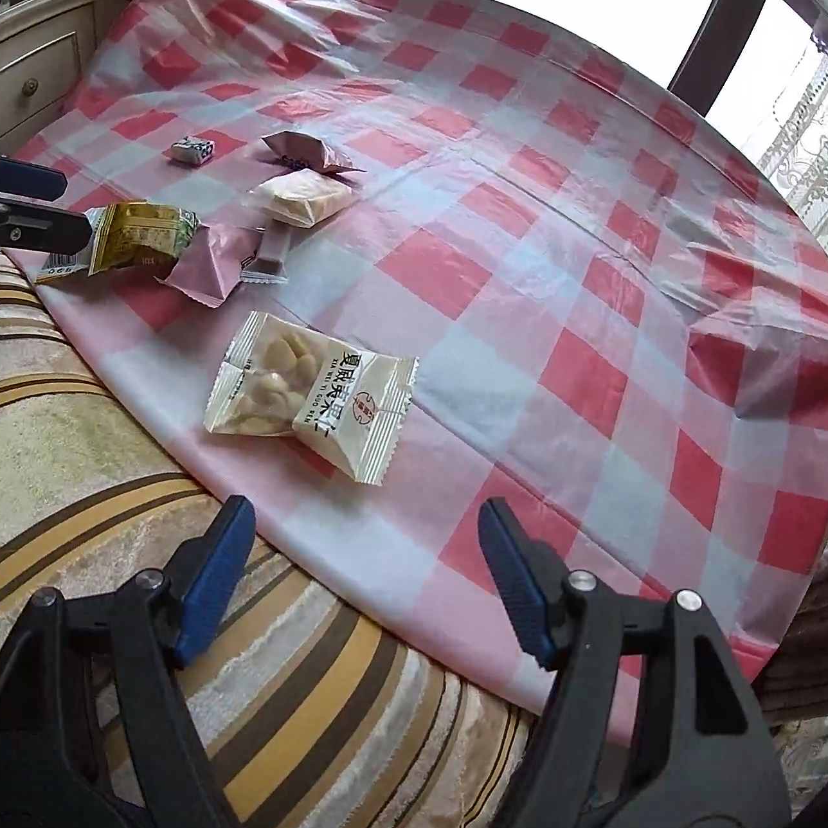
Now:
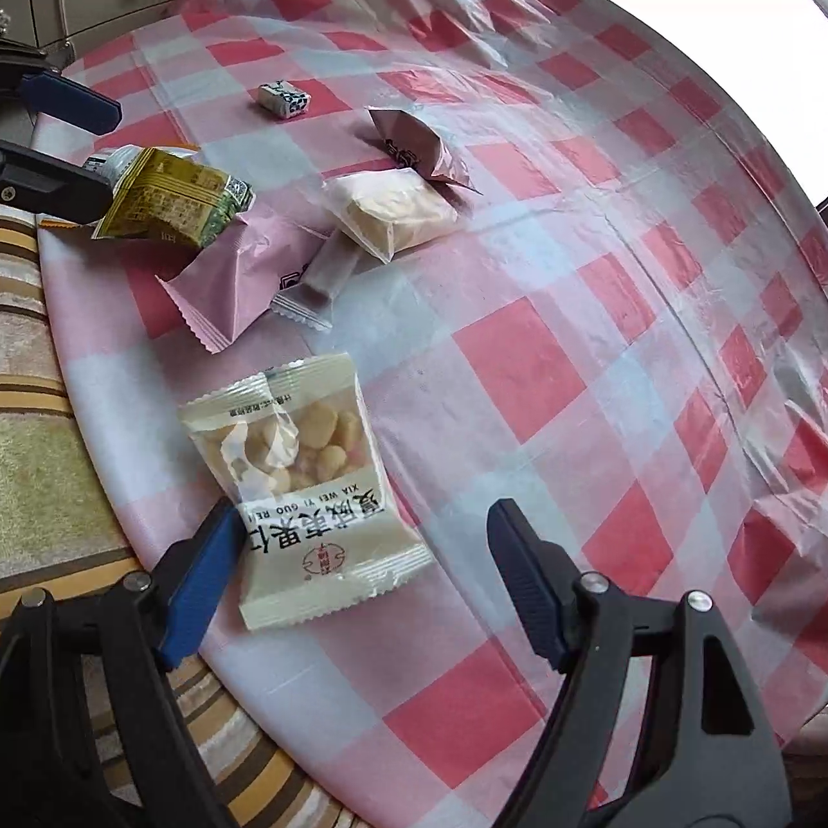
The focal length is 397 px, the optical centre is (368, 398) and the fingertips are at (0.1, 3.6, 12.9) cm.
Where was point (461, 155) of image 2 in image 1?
[341, 150]
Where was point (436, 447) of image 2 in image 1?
[392, 336]
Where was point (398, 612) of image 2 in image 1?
[413, 460]
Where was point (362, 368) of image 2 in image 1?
[320, 300]
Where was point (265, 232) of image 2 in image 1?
[221, 231]
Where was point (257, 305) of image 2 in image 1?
[232, 278]
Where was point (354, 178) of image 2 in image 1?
[270, 182]
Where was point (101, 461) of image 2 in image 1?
[145, 416]
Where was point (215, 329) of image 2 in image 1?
[209, 296]
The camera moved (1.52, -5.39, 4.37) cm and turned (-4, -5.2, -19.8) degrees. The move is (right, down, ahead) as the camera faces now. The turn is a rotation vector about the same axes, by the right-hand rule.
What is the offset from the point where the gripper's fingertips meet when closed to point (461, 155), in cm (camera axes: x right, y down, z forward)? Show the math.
Same point in image 1: (341, 150)
Lens distortion: too large to triangulate
Depth ≈ 21.8 cm
Right of the camera ≈ 6.1 cm
Down from the camera ≈ -15.9 cm
From the fingertips = (right, down, depth) - fingertips = (6.1, -15.9, 21.8) - (0.1, 3.6, 12.9) = (6.0, -19.5, 8.9) cm
Between the fingers? no
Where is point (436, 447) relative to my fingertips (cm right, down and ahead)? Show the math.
Same point in image 1: (392, 336)
Lens distortion: small
With the camera's turn undone = (392, 336) rotated by (4, 5.2, 19.8) degrees = (453, 325)
Shift in y = 325 - 447 = -122 px
Pixels from centre = 325 - 398 = -73 px
Depth = (focal length × move down - pixels from centre × move ahead) / shift = (397 × (-5.39) - (-73) × 4.37) / (-122) = (-2139.83 - (-319.01)) / (-122) = -1820.82 / (-122) = 14.9 cm
Right of the camera = (x - centre x) × depth / focal length = (436 - 368) × 14.9 / 397 = 2.6 cm
Down from the camera = (y - centre y) × depth / focal length = (447 - 398) × 14.9 / 397 = 1.8 cm
From the fingertips = (right, down, depth) - fingertips = (2.6, 1.8, 14.9) - (0.1, 3.6, 12.9) = (2.5, -1.8, 2.0) cm
Between the fingers? no
